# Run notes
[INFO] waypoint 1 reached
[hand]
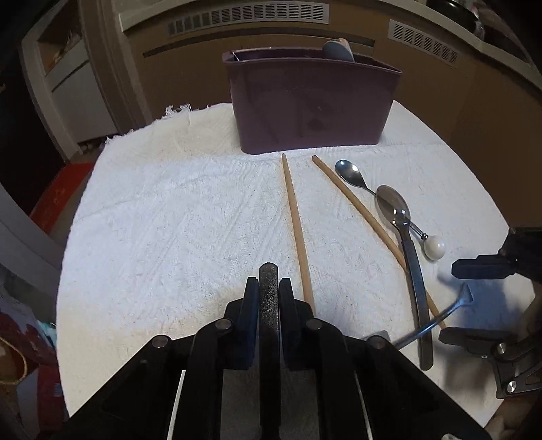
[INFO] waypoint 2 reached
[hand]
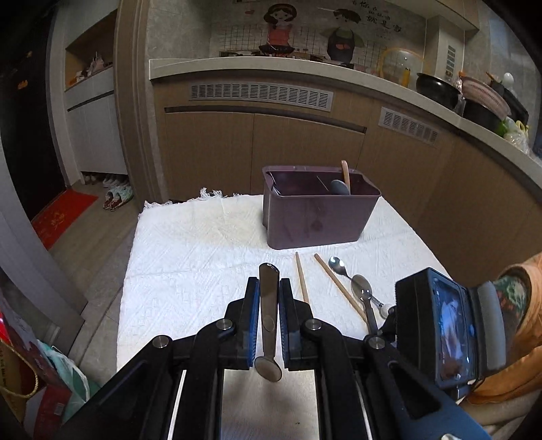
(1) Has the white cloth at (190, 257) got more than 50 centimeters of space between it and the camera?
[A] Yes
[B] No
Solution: [B] No
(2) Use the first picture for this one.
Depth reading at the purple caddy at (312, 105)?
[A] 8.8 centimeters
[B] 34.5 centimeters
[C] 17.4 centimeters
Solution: [C] 17.4 centimeters
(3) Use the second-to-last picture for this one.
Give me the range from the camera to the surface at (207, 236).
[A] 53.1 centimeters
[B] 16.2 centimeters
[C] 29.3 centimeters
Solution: [B] 16.2 centimeters
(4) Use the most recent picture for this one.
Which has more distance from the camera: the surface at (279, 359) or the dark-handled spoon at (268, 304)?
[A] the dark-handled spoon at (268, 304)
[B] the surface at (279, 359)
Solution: [B] the surface at (279, 359)
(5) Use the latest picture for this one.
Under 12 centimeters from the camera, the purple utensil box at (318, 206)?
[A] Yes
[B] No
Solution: [B] No
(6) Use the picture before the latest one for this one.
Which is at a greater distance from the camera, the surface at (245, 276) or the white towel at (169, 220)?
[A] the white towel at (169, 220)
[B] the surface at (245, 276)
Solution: [A] the white towel at (169, 220)
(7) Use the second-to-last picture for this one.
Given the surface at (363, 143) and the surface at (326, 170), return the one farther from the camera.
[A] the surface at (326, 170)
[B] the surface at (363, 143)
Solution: [B] the surface at (363, 143)
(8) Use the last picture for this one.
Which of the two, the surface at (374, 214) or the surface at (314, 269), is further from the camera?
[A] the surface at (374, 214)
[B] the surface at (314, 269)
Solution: [A] the surface at (374, 214)
